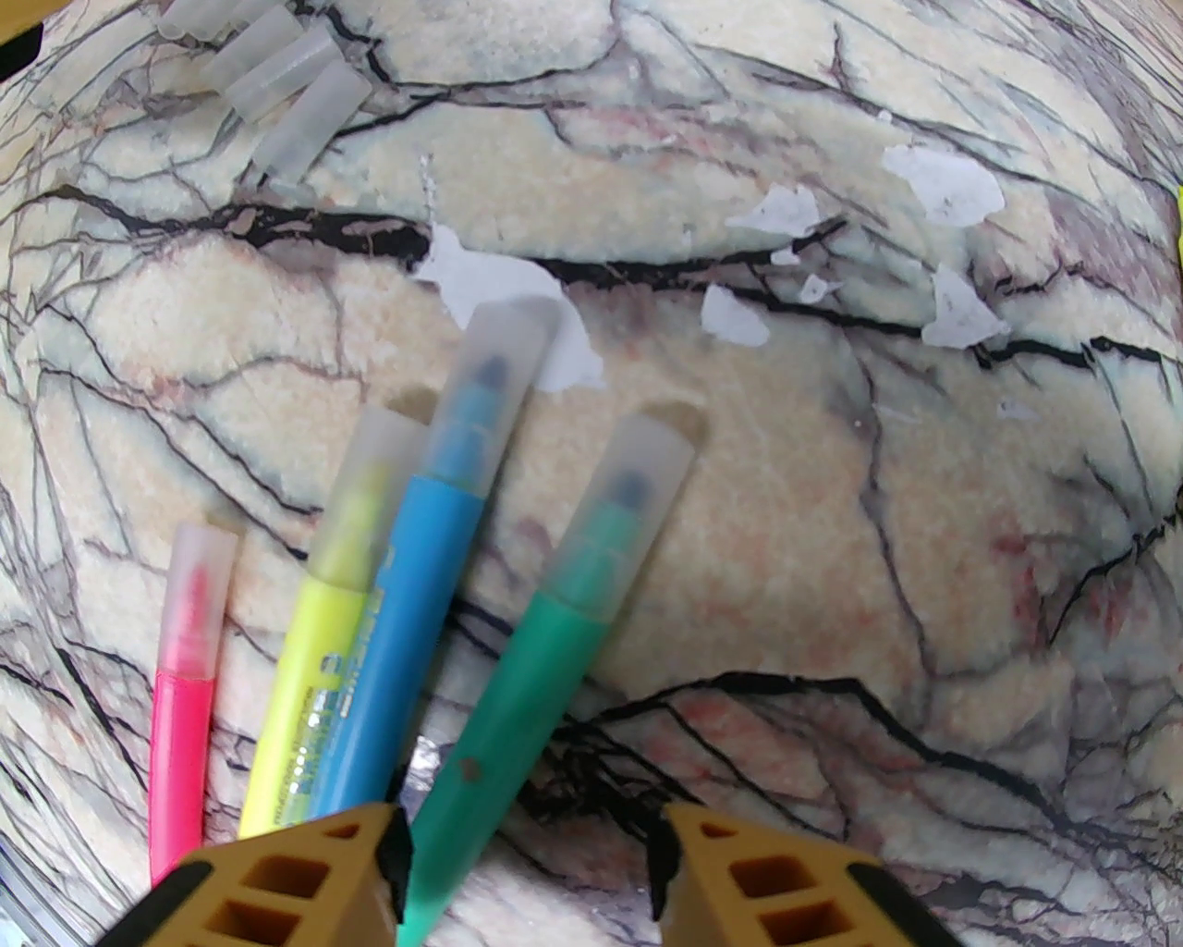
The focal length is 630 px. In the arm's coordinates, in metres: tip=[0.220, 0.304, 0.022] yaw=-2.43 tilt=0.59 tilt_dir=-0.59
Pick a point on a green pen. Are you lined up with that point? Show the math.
Green pen: pixel (634, 485)
Where the gripper would land: (567, 739)
Error right in the image ~ 0.013 m
Error up in the image ~ 0.050 m
Image right, in the arm's axes = (cos(yaw), sin(yaw)) = (cos(-2.43), sin(-2.43)) = (-0.757, -0.653)
Image up, in the arm's axes = (-sin(yaw), cos(yaw)) = (0.653, -0.757)
Move = error right * image right + error up * image up = 0.013 * (-0.757, -0.653) + 0.050 * (0.653, -0.757) = (0.023, -0.046) m
New position = tip + move = (0.220, 0.304) + (0.023, -0.046) = (0.243, 0.258) m
Distance to move = sqrt(0.023**2 + (-0.046)**2) = 0.051 m
Lined up (within 0.02 m)? 0.051 >= 0.02, so no
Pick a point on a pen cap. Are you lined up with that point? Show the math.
Pen cap: pixel (203, 550)
Where the gripper would land: (567, 739)
Error right in the image ~ -0.080 m
Error up in the image ~ 0.036 m
Image right, in the arm's axes = (cos(yaw), sin(yaw)) = (cos(-2.43), sin(-2.43)) = (-0.757, -0.653)
Image up, in the arm's axes = (-sin(yaw), cos(yaw)) = (0.653, -0.757)
Move = error right * image right + error up * image up = -0.080 * (-0.757, -0.653) + 0.036 * (0.653, -0.757) = (0.084, 0.025) m
New position = tip + move = (0.220, 0.304) + (0.084, 0.025) = (0.304, 0.329) m
Distance to move = sqrt(0.084**2 + 0.025**2) = 0.088 m
Lined up (within 0.02 m)? 0.088 >= 0.02, so no
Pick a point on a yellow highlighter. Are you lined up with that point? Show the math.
Yellow highlighter: pixel (347, 550)
Where the gripper would land: (567, 739)
Error right in the image ~ -0.040 m
Error up in the image ~ 0.037 m
Image right, in the arm's axes = (cos(yaw), sin(yaw)) = (cos(-2.43), sin(-2.43)) = (-0.757, -0.653)
Image up, in the arm's axes = (-sin(yaw), cos(yaw)) = (0.653, -0.757)
Move = error right * image right + error up * image up = -0.040 * (-0.757, -0.653) + 0.037 * (0.653, -0.757) = (0.054, -0.002) m
New position = tip + move = (0.220, 0.304) + (0.054, -0.002) = (0.274, 0.302) m
Distance to move = sqrt(0.054**2 + (-0.002)**2) = 0.054 m
Lined up (within 0.02 m)? 0.054 >= 0.02, so no
